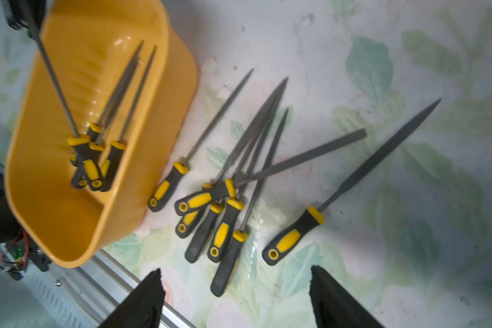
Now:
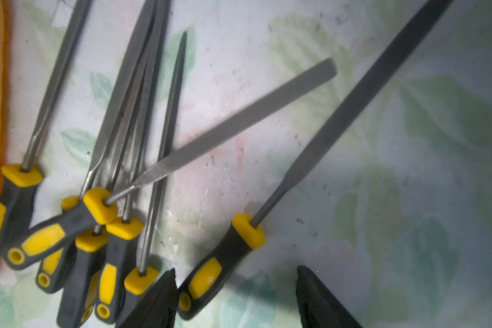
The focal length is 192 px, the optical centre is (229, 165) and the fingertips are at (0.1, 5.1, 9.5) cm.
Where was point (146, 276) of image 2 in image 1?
[244, 234]
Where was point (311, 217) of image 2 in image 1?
[348, 211]
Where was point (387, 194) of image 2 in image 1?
[394, 202]
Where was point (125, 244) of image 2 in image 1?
[236, 212]
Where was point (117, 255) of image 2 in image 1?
[230, 218]
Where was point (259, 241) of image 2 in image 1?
[322, 221]
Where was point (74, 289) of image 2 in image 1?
[202, 234]
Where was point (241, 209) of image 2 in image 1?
[307, 201]
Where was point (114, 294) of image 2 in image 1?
[223, 242]
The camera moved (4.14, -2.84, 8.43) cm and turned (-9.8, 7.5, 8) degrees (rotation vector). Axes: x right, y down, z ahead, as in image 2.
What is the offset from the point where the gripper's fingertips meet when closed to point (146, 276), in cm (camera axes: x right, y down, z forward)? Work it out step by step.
Same point in image 1: (244, 234)
Lens distortion: small
Without the rotation = (244, 234) rotated by (9.8, -7.5, -8) degrees = (226, 198)
Shift in x = 226 - 146 = 80 px
Pixels from centre = 226 - 229 = -3 px
Depth = (focal length * move right - pixels from centre * move ahead) / shift = (192 * 4.14 - (-3) * 8.43) / 80 = (794.88 - (-25.29)) / 80 = 820.17 / 80 = 10.3 cm
Right of the camera: about -4.4 cm
Down from the camera: about 5.6 cm
From the fingertips = (right, down, depth) - fingertips = (-4.4, 5.6, 10.3) - (0.1, 5.1, 9.5) = (-4.5, 0.5, 0.8) cm
Would the fingertips close on that exact spot? maybe
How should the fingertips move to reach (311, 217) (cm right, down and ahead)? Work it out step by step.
Same point in image 1: (348, 211)
Lens distortion: small
Without the rotation = (348, 211) rotated by (9.8, -7.5, -8) degrees = (316, 162)
Shift in y = 162 - 217 = -55 px
Pixels from centre = 162 - 165 = -3 px
Depth = (focal length * move down - pixels from centre * move ahead) / shift = (192 * (-2.84) - (-3) * 8.43) / (-55) = (-545.28 - (-25.29)) / (-55) = -519.99 / (-55) = 9.5 cm
Right of the camera: about 4.0 cm
Down from the camera: about 2.4 cm
From the fingertips = (right, down, depth) - fingertips = (4.0, 2.4, 9.5) - (0.1, 5.1, 9.5) = (3.9, -2.7, 0.0) cm
Would the fingertips close on that exact spot? no
